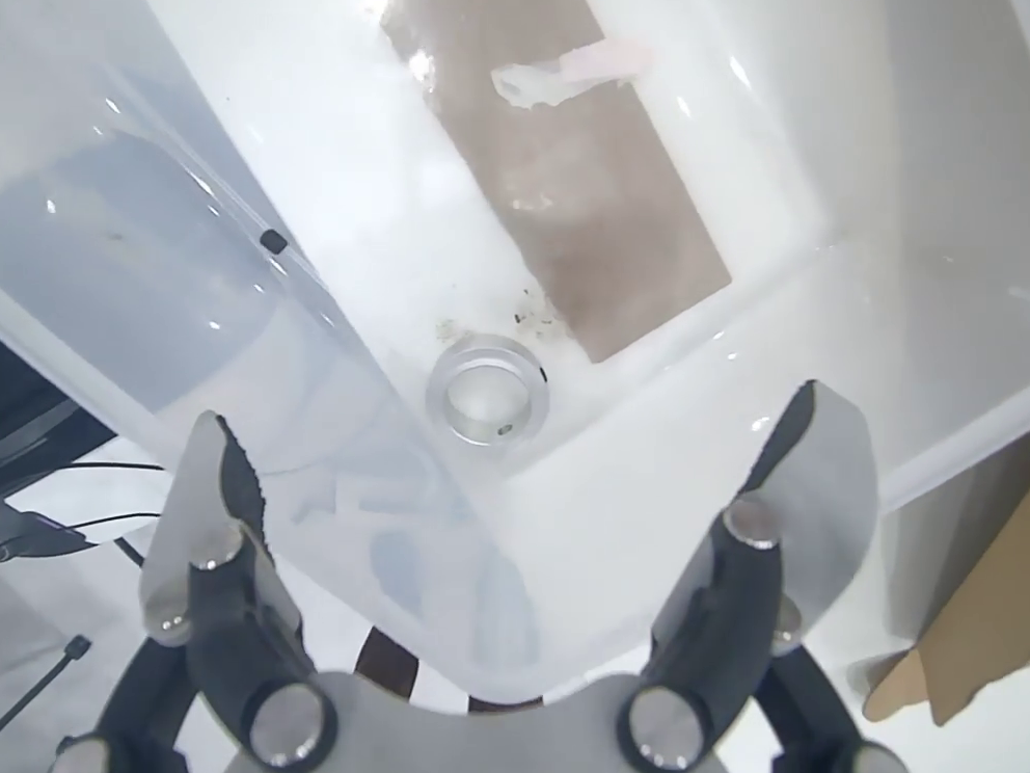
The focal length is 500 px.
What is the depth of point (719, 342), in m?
0.203
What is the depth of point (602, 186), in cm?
17.8
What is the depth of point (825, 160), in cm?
17.1
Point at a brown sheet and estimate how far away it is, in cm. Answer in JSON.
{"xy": [550, 174], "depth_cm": 17.6}
